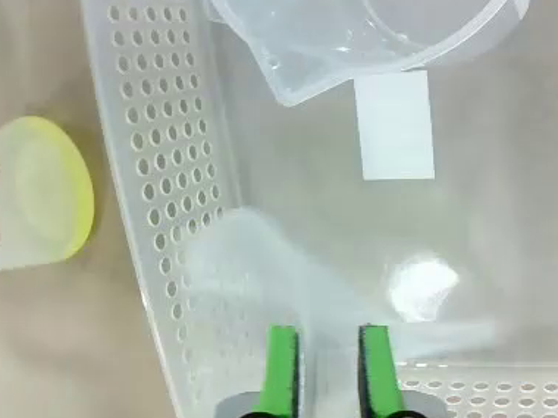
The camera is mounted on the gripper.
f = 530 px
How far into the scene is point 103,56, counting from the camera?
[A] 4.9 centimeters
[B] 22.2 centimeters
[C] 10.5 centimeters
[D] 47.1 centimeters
B
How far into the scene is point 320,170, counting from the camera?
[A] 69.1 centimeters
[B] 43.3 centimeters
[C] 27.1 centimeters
C
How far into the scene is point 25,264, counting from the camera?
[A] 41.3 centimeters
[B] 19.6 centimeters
A
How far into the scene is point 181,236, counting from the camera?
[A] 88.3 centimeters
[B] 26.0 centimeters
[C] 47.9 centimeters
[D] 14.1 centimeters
B
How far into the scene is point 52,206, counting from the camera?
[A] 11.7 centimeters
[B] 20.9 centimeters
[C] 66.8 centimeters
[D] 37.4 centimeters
D
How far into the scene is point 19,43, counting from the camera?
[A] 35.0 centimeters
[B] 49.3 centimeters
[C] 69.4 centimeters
A
